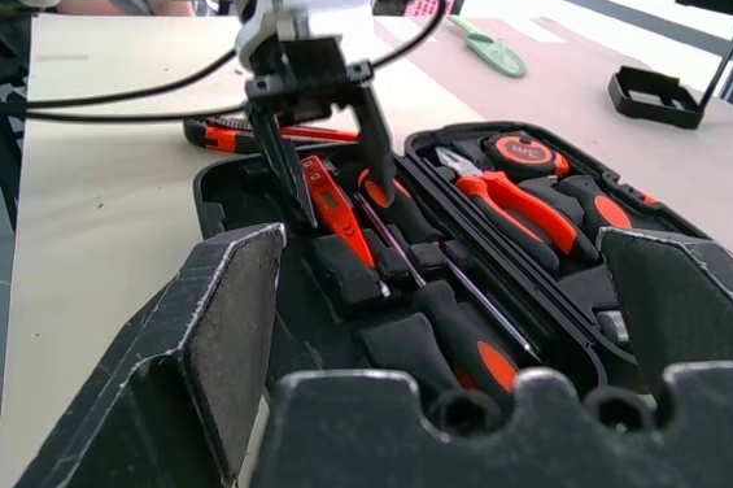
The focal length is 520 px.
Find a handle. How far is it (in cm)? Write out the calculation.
Position in the image: (476, 354)
Opposite edges: (447, 356), (482, 330)
Apparent span = √((482 − 447)² + (356 − 330)²) = 44 px
True span ≈ 2.1 cm
Depth = focal length × true span ÷ apparent span = 520 × 2.1 ÷ 44 = 24.8 cm
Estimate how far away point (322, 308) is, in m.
0.269
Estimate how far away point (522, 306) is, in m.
0.267
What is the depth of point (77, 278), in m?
0.276
